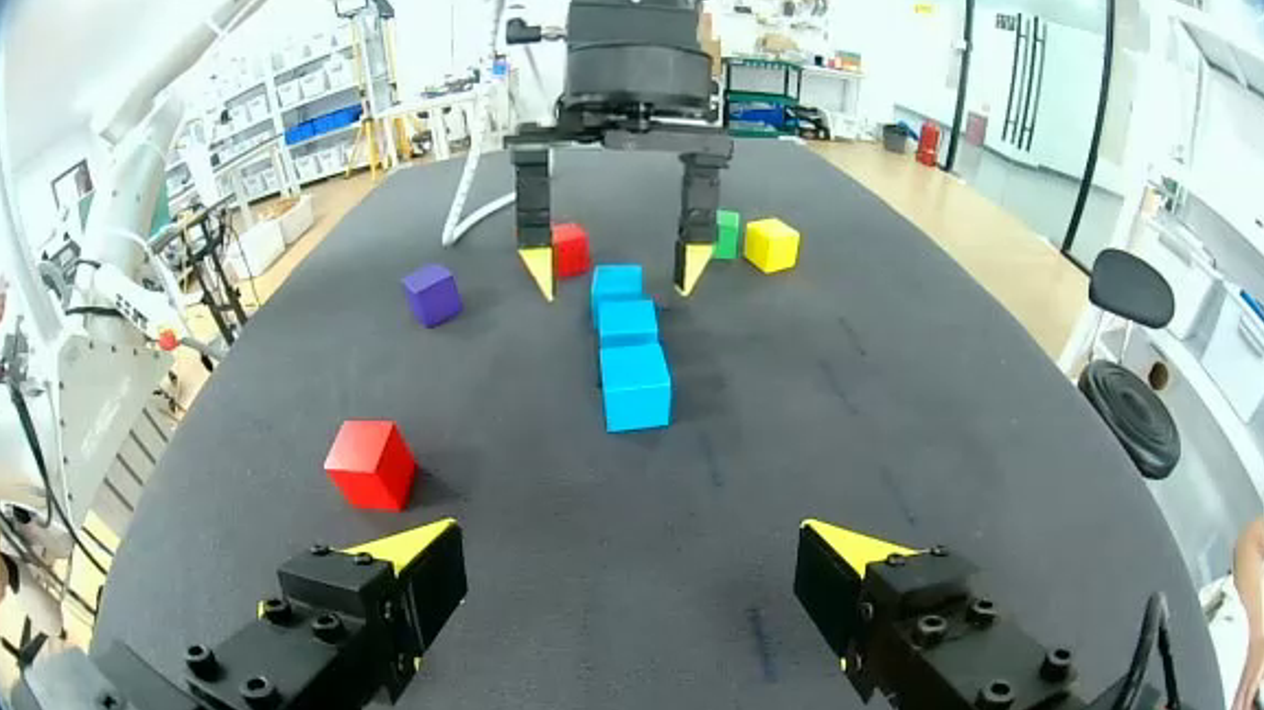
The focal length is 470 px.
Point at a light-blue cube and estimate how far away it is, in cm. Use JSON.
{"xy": [636, 375], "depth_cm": 21.3}
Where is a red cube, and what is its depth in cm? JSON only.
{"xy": [366, 463], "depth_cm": 16.8}
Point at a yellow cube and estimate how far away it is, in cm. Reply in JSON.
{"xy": [772, 244], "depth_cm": 32.9}
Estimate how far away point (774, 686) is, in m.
0.129
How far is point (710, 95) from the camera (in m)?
0.192
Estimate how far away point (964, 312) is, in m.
0.307
